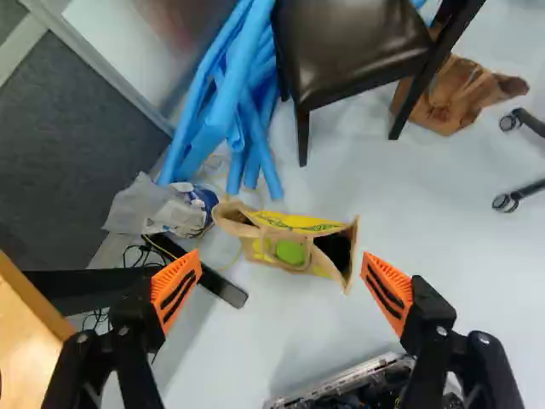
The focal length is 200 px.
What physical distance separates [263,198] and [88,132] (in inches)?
25.40

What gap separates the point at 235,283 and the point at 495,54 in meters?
1.68

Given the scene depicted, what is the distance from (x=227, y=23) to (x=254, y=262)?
3.422 ft

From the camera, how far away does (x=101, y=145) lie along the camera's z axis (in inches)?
27.29

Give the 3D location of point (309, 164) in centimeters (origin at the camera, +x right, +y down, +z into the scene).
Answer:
(14.3, -22.7, 96.7)

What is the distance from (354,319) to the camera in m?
0.79

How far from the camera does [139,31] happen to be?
636mm

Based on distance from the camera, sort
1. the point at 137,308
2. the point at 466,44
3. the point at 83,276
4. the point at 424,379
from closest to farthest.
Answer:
the point at 424,379 → the point at 137,308 → the point at 83,276 → the point at 466,44

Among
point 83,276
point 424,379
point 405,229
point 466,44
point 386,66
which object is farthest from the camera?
point 466,44

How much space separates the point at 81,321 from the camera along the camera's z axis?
0.92 metres

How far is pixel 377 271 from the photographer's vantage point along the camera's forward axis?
0.499 ft

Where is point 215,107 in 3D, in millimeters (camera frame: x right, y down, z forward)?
(-185, -304, 591)

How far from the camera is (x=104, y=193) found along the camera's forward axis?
0.78m

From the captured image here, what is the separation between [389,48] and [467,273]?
2.724ft

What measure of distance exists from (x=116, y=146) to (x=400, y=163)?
1.14 m

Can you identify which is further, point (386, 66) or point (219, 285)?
point (219, 285)

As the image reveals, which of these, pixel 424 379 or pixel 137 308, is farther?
pixel 137 308

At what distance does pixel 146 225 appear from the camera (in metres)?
0.78

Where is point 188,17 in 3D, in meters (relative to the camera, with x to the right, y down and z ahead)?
(-0.339, -0.736, 0.755)

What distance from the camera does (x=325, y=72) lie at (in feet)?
1.83

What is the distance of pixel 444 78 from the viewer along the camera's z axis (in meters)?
0.73

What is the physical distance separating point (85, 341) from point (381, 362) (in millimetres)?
866

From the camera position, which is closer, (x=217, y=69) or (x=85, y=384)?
(x=85, y=384)
